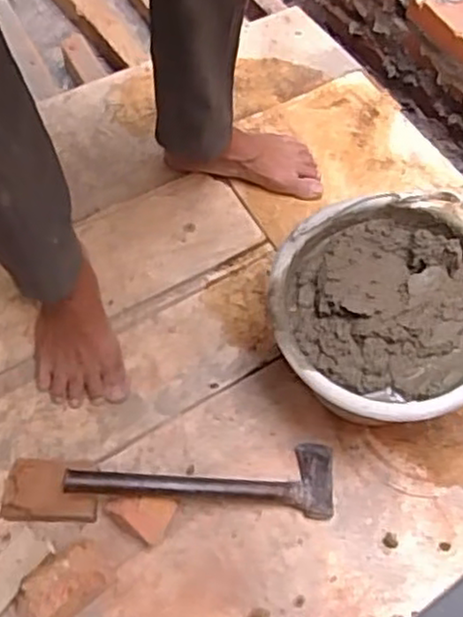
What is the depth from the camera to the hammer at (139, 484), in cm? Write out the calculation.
Edge pixels: (62, 481), (332, 481)
Actual span across the line of sight: about 28.1 cm
Span in the image = 332 - 62 = 270 px
Focal length: about 700 px
Distance from the camera = focal length * actual span / span in the image = 700 * 28.1 / 270 = 72.9 cm
